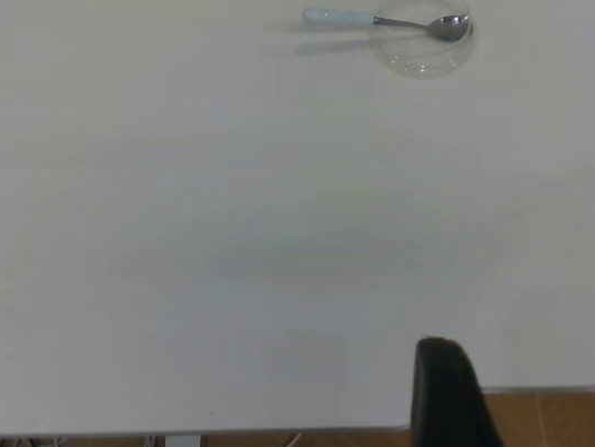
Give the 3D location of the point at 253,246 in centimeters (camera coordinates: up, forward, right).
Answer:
(-1.7, 49.5, -3.2)

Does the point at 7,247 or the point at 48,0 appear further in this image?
the point at 48,0

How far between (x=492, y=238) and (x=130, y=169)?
276mm

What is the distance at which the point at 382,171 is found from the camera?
1.705ft

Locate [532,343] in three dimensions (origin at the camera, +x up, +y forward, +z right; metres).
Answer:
(-0.080, 0.457, 0.158)

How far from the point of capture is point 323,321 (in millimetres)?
468

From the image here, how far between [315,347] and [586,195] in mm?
233

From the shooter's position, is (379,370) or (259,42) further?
(259,42)

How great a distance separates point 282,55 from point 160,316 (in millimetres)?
240

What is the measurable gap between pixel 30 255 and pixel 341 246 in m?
0.224

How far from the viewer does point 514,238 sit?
0.493 meters

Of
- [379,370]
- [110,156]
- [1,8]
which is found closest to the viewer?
[379,370]

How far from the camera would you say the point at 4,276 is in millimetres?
489

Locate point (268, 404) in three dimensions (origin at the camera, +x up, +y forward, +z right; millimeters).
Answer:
(-118, 445, -19)

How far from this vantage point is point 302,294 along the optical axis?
0.477m

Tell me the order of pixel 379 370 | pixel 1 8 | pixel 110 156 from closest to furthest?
pixel 379 370 < pixel 110 156 < pixel 1 8

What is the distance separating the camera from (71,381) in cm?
45.5

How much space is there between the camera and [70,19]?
0.587 metres

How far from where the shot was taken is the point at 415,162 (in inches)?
20.57

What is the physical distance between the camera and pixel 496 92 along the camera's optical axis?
0.548m

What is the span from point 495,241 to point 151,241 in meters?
0.250

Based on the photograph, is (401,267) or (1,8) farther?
(1,8)

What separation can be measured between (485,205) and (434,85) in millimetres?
113
